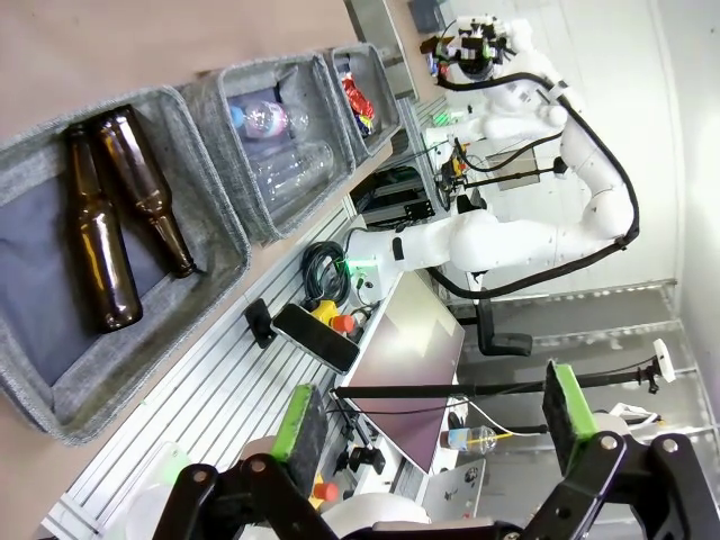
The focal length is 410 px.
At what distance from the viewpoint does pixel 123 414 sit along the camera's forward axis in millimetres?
346

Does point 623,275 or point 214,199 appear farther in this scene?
point 623,275

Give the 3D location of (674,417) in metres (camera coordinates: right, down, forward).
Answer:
(2.338, 1.055, 2.259)

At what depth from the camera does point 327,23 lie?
845 millimetres

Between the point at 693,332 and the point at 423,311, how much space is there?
291.3 cm

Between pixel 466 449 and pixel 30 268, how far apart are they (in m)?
1.409

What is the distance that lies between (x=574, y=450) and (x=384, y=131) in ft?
3.057

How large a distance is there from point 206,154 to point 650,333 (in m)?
3.663

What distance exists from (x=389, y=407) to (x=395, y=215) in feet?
4.483

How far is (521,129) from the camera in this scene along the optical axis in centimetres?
171.2

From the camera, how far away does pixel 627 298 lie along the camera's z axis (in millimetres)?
3187

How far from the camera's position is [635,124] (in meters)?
2.454

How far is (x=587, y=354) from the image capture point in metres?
2.982

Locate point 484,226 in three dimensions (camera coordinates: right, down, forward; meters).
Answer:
(0.283, -0.113, 0.900)

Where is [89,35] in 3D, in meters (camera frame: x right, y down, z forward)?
(-0.305, -0.271, 0.326)

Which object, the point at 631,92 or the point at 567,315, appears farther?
the point at 567,315

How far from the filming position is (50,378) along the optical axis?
279 mm

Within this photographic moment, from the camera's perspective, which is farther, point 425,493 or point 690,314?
point 690,314

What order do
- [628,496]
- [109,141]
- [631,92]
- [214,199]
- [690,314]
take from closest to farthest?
[628,496] < [109,141] < [214,199] < [631,92] < [690,314]

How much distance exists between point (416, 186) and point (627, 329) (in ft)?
7.488

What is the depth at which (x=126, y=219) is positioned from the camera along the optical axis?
1.230ft

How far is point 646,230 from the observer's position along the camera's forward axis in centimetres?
285.8

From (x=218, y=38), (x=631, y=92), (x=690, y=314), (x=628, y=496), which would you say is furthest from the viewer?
(x=690, y=314)
